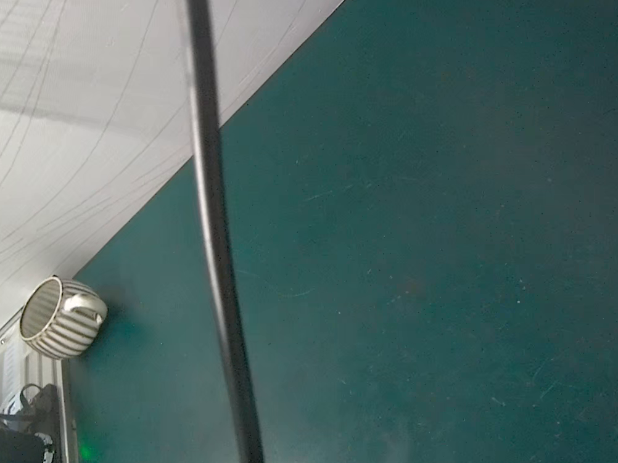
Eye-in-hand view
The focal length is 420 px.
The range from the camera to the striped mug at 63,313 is 54.4 cm.
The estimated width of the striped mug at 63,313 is 11.1 cm.
